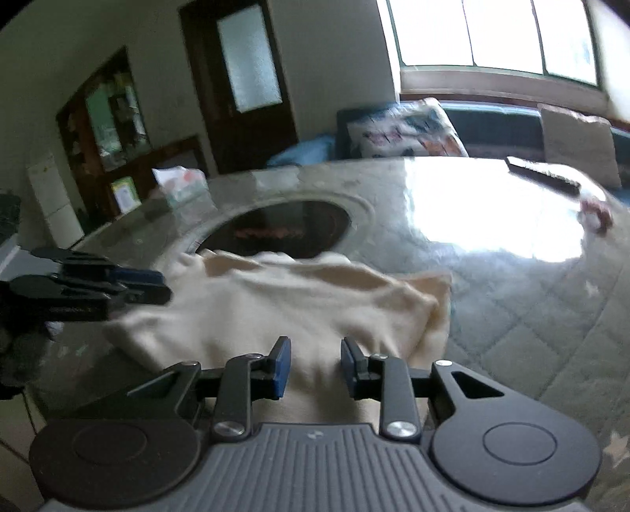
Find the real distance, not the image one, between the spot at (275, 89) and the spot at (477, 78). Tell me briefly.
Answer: approx 5.8ft
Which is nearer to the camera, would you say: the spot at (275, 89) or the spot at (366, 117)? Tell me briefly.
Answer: The spot at (366, 117), by the look of it.
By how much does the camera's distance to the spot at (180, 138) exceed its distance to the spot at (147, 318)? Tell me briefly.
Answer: The gap is 7.1ft.
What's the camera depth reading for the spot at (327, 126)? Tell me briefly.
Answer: 6.4ft from the camera.
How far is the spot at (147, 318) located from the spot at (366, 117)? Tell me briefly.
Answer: About 5.7ft.
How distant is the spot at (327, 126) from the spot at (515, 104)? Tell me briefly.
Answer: roughly 4.9ft
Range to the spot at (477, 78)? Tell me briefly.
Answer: Estimated at 5.8ft.
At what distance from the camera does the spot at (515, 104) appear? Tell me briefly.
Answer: Somewhere near 5.1ft.
